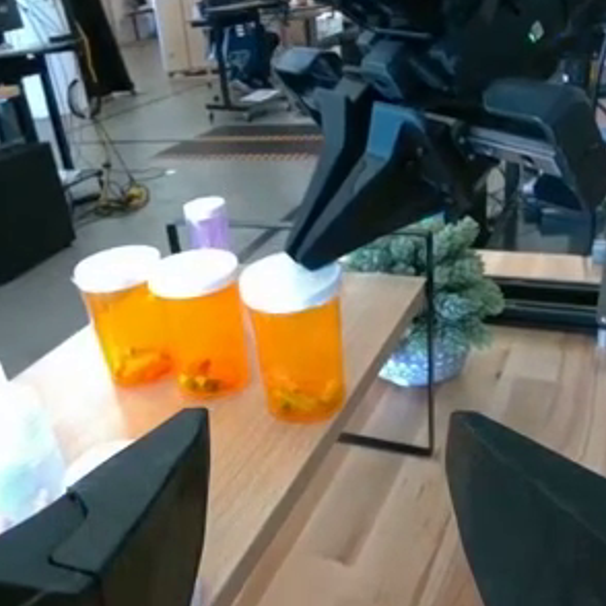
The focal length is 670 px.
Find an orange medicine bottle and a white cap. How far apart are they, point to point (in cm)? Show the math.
Orange medicine bottle: at (114, 273), depth ~ 34.1 cm
White cap: at (283, 289), depth ~ 29.5 cm
Difference in the image plane ~ 8.7 cm
Depth difference = 34.1 - 29.5 = 4.6 cm
Straight-line distance = sqrt(difference in the image plane**2 + depth difference**2) = sqrt(8.7**2 + 4.6**2) = 9.8 cm
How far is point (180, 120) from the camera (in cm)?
589.6
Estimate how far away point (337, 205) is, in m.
0.29
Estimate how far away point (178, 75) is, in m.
6.15
